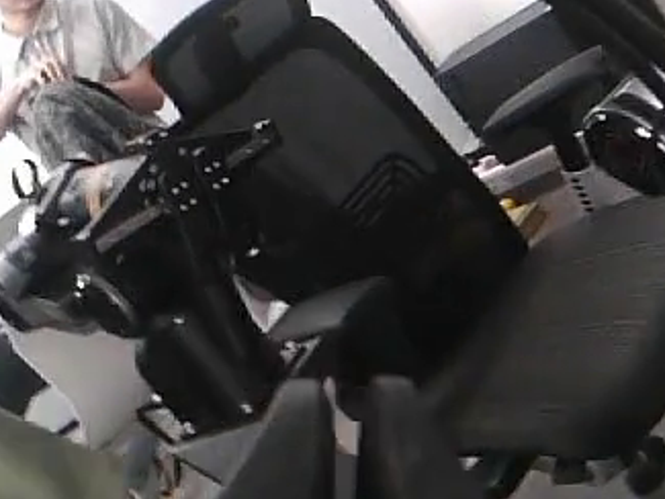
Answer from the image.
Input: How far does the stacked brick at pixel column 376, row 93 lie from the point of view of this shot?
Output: The camera can't see the stacked brick from here.
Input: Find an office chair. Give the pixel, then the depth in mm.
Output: column 373, row 185, 1114mm
